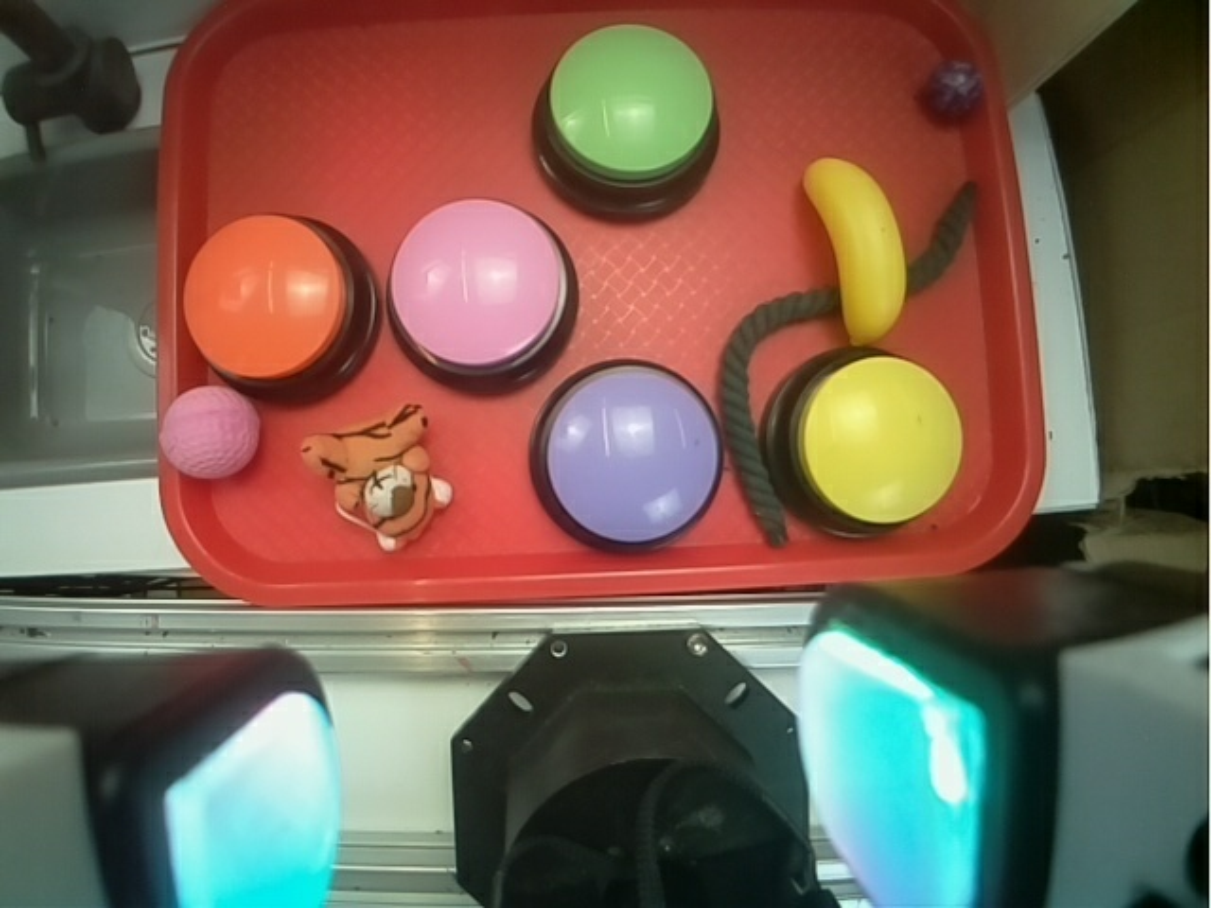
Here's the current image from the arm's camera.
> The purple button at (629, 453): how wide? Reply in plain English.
Best guess: 8.1 centimeters.
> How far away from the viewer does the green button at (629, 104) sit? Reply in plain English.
Depth: 26.1 centimeters.
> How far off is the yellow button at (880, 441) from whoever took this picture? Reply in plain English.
Maybe 25.6 centimeters.
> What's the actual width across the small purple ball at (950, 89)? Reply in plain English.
About 2.7 centimeters, judging by the image.
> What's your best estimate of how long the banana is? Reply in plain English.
8.0 centimeters or so.
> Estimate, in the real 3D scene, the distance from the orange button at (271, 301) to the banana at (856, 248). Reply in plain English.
I get 24.8 centimeters.
